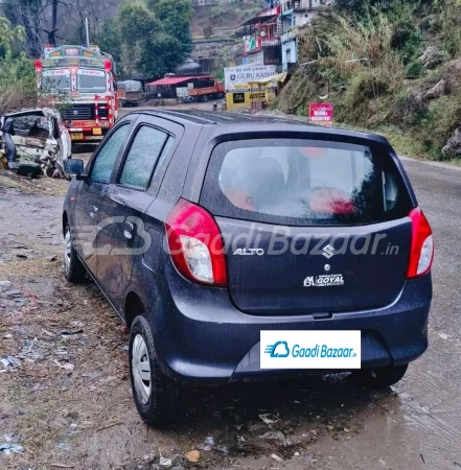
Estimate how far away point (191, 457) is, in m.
3.17
